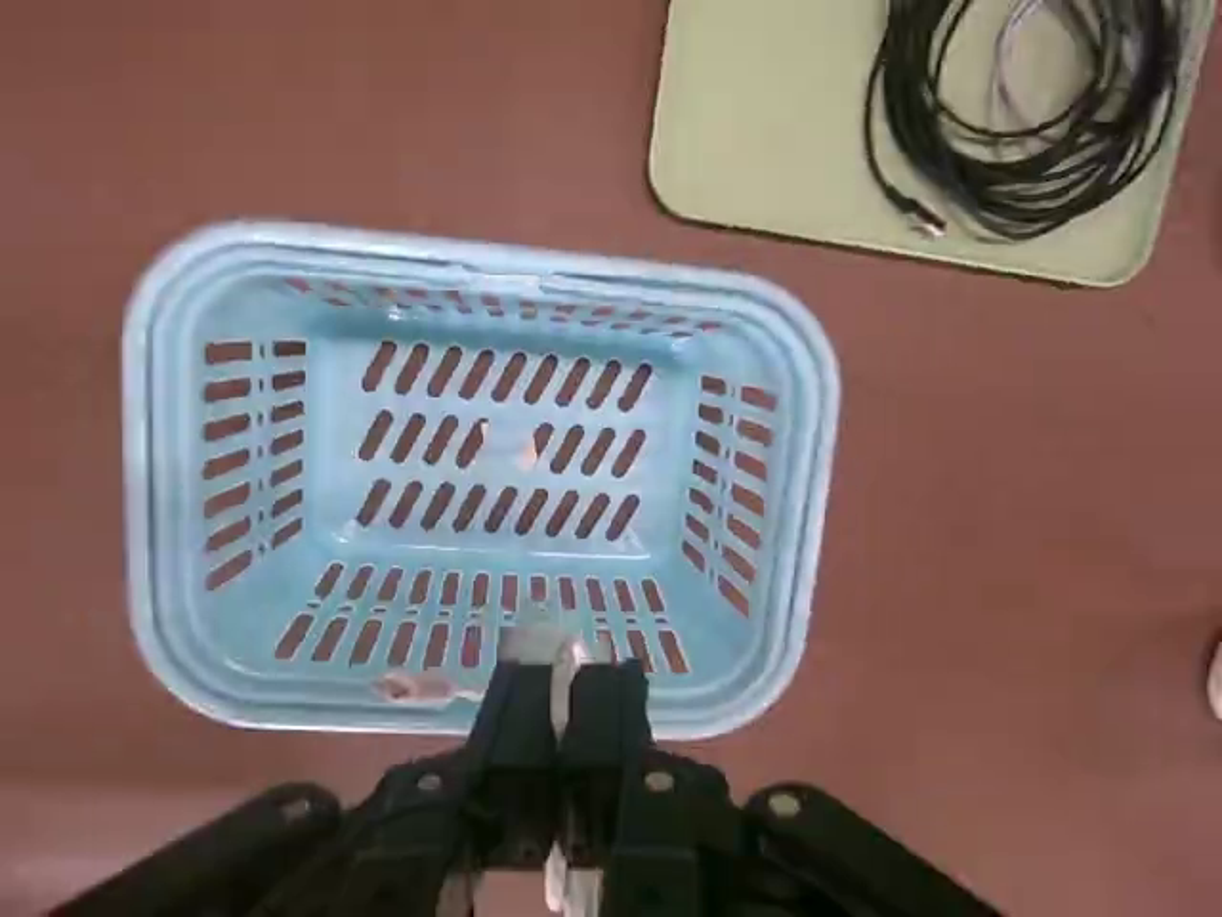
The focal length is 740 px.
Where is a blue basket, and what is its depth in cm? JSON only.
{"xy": [405, 447], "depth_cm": 51.0}
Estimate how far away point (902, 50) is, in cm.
48.9
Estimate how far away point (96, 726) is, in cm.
51.9
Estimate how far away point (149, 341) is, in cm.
31.4
